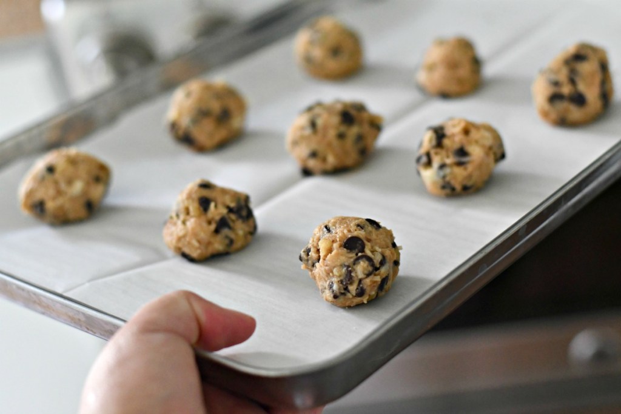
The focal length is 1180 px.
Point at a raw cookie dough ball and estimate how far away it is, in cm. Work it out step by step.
Position in the image: (352, 260)
Edges: (299, 257), (398, 262)
Apparent size = √((398 − 299)² + (262 − 257)²) = 99 px
Physical size ≈ 4.0 cm
Depth = focal length × physical size ÷ apparent size = 1180 × 4.0 ÷ 99 = 47.7 cm
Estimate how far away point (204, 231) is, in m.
0.515
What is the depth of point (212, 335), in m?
0.433
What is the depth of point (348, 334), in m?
0.446
